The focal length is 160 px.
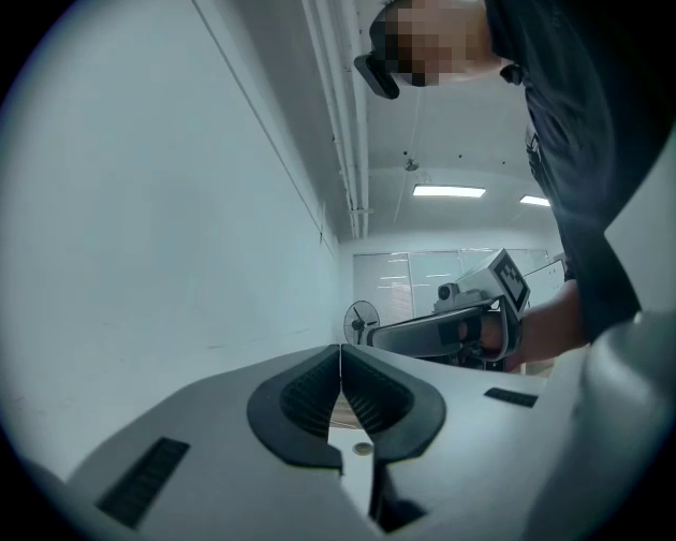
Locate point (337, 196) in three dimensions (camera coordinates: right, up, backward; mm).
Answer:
(-13, 1366, -2846)

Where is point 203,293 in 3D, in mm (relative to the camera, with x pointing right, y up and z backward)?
(-431, -74, -431)

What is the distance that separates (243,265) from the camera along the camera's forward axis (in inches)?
24.89

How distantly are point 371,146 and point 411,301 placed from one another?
2753 millimetres

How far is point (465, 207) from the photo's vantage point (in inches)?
115.57

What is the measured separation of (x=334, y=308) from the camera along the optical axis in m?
2.586

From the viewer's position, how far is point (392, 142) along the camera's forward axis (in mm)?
2084

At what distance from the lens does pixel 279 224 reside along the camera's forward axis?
3.141 feet

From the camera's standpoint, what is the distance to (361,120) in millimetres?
1064

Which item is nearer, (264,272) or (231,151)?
(231,151)

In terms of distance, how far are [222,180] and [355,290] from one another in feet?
9.101

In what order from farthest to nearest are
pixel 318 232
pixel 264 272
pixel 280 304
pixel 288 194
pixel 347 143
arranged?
1. pixel 318 232
2. pixel 347 143
3. pixel 288 194
4. pixel 280 304
5. pixel 264 272

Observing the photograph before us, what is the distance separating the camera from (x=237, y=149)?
53.7cm

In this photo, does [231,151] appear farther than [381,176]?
No

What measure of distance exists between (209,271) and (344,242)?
9.804 feet

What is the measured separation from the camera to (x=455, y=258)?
283.1cm

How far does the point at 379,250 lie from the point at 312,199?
1.899 metres

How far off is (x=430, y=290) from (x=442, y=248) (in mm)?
913

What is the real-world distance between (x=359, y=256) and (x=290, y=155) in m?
2.386

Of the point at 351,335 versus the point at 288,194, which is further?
the point at 351,335

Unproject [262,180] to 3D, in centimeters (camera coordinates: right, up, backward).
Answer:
(-40.0, 47.3, -74.7)

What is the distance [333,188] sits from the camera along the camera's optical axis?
8.691 feet

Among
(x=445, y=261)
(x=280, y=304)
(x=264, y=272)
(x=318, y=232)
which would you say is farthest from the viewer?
(x=445, y=261)
